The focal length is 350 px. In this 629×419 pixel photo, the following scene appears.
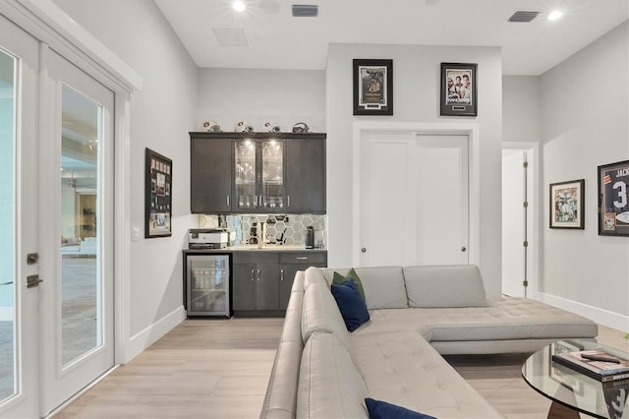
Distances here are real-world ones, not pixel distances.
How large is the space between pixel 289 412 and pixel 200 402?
6.32ft

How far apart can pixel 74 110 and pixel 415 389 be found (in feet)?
9.72

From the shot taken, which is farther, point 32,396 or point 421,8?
point 421,8

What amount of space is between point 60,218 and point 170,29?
2687 mm

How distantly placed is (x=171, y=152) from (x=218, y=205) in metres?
1.00

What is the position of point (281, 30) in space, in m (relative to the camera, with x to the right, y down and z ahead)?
(-0.39, -2.10, 4.08)

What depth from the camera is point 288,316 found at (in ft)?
6.31

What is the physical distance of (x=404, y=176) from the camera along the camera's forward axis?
14.5 ft

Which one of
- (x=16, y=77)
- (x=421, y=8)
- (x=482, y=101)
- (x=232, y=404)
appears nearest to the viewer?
(x=16, y=77)

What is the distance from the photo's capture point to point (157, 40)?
12.1ft

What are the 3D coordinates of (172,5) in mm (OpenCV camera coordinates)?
(-1483, -2129, 3621)

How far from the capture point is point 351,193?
14.2 ft

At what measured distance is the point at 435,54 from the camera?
443cm

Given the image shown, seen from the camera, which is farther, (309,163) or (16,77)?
(309,163)

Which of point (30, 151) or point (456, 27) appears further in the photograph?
point (456, 27)

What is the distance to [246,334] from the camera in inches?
154

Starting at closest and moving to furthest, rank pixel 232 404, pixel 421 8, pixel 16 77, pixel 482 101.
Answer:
pixel 16 77 → pixel 232 404 → pixel 421 8 → pixel 482 101

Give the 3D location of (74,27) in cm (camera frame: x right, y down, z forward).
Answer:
(-163, -124, 235)

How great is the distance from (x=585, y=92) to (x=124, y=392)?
20.0 feet

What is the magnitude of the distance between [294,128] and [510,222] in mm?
3942

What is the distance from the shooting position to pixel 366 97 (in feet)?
14.2

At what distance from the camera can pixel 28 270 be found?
6.95ft

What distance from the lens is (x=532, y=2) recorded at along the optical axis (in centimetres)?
356
